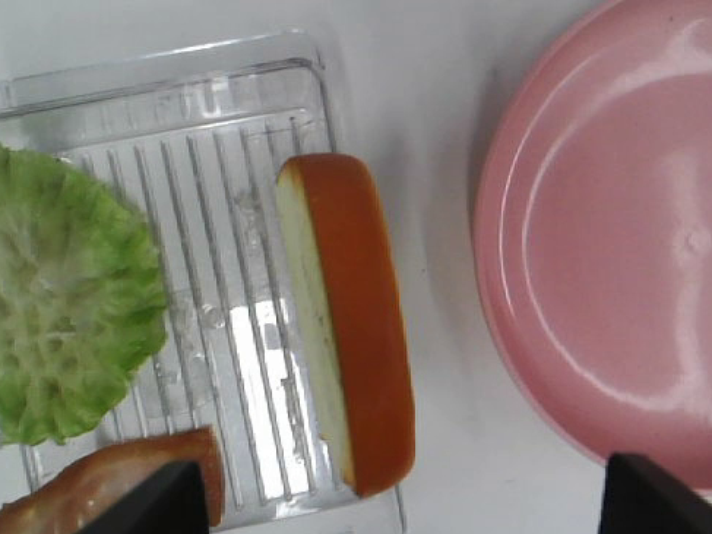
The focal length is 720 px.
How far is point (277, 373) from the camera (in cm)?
31.6
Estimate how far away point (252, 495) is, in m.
0.32
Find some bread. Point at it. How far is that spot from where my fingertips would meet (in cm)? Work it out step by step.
Where the fingertips would meet: at (400, 508), depth: about 12.1 cm
Bread: at (353, 321), depth: about 17.9 cm
Ahead = object depth - fingertip depth = 17.9 - 12.1 = 5.8 cm
Right of the fingertips: about -1.2 cm
Down from the fingertips: about -3.1 cm
Distance = sqrt(ahead^2 + right^2 + down^2) = sqrt(5.8^2 + (-1.2)^2 + (-3.1)^2) = 6.7 cm
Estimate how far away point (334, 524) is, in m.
0.32
